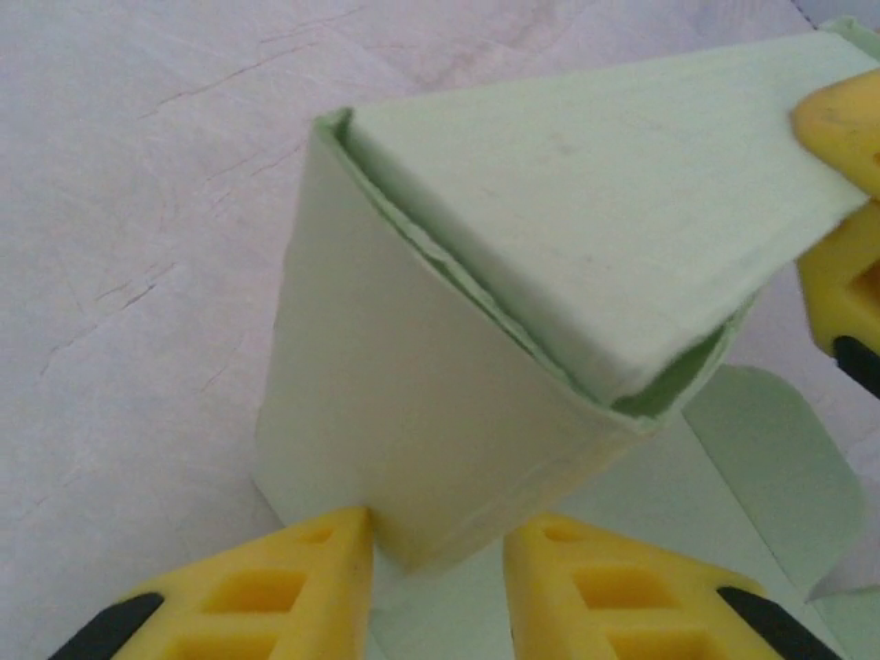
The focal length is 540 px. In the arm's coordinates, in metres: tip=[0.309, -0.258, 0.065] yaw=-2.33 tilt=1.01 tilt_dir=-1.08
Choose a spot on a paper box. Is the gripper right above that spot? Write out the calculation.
Paper box: pixel (413, 413)
Spot straight below the gripper: (349, 558)
Gap right in the image ≈ -0.020 m (as if seen from straight overhead; perspective puts the point's pixel right of the landing spot)
Gap up in the image ≈ 0.008 m
Image right, in the arm's axes = (cos(yaw), sin(yaw)) = (cos(-2.33), sin(-2.33)) = (-0.688, -0.725)
Image up, in the arm's axes = (-sin(yaw), cos(yaw)) = (0.725, -0.688)
Move = gap right · image right + gap up · image up = -0.020 · (-0.688, -0.725) + 0.008 · (0.725, -0.688) = (0.020, 0.009) m
New position = tip + move = (0.309, -0.258) + (0.020, 0.009) = (0.329, -0.249) m
Length of the move = √(0.020² + 0.009²) = 0.022 m
Lined up (within 0.02 m)? 0.022 ≥ 0.02, so no
